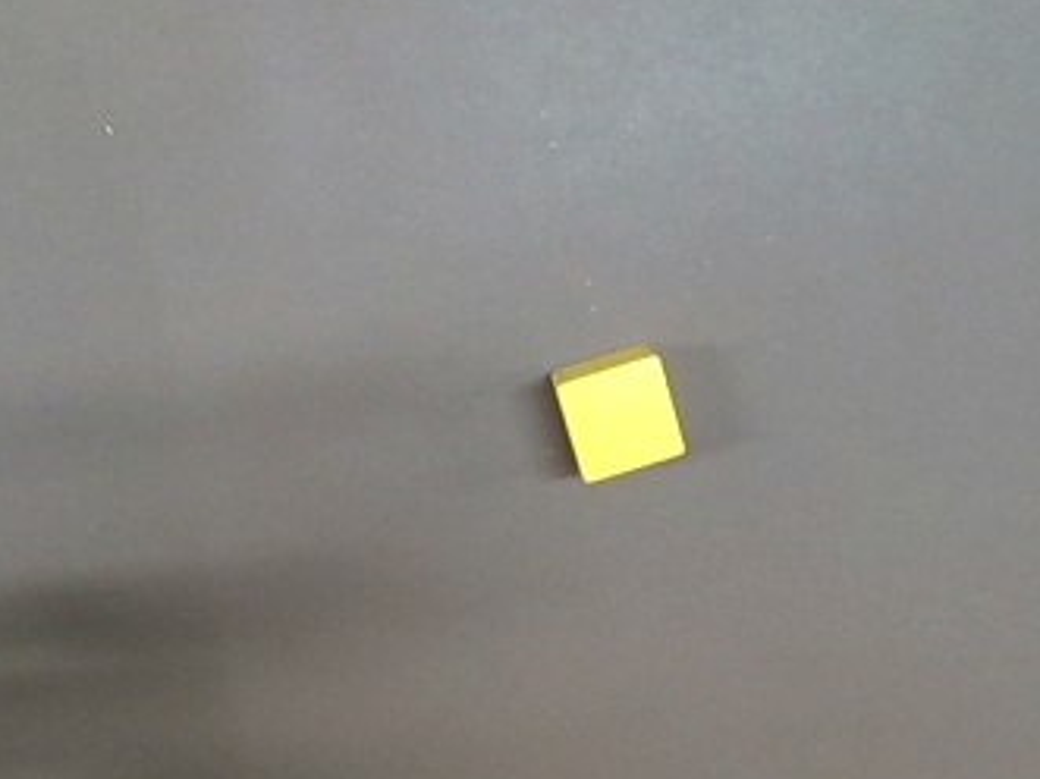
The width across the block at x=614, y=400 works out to 5.1 centimetres.
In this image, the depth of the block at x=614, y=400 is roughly 56.9 centimetres.
